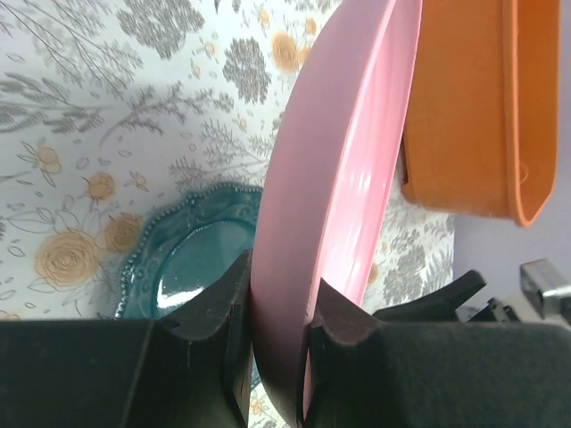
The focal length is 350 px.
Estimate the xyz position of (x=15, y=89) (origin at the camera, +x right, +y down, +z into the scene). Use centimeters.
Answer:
(-16.5, -8.0, 21.6)

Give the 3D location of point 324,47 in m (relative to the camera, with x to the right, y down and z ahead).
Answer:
(0.012, -0.044, 0.090)

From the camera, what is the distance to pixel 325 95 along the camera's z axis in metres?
0.08

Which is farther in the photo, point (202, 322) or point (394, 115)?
point (394, 115)

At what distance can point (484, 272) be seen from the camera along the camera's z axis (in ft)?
2.47

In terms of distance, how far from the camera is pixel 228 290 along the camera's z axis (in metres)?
0.10

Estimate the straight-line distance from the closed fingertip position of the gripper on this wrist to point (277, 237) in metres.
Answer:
0.06

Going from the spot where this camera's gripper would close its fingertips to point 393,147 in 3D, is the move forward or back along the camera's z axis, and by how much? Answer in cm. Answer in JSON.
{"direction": "forward", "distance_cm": 9.0}

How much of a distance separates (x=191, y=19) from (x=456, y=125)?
1.168 ft

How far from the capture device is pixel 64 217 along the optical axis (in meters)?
0.24

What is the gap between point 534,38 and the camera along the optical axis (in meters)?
0.57

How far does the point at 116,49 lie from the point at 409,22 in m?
0.20

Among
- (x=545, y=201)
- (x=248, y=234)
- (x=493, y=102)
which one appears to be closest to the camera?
(x=248, y=234)

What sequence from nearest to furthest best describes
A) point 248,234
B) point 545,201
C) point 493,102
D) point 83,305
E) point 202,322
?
point 202,322
point 83,305
point 248,234
point 493,102
point 545,201

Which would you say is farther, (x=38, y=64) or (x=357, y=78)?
(x=38, y=64)

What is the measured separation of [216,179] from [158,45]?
11.9 centimetres

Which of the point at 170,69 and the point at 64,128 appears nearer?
the point at 64,128

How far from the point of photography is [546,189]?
591 millimetres

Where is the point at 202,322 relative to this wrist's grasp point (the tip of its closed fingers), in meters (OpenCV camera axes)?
(-0.015, 0.005, -0.074)

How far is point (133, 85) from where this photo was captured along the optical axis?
0.27m

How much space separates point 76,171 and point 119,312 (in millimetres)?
104

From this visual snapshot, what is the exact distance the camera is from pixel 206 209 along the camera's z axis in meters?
0.30

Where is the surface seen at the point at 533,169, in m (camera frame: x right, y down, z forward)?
(0.458, -0.085, 0.622)

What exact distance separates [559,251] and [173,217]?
0.73 meters

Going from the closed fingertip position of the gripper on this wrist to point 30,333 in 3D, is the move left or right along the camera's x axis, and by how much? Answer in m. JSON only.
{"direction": "left", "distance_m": 0.022}

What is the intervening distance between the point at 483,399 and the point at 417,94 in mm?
532

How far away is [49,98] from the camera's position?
229 mm
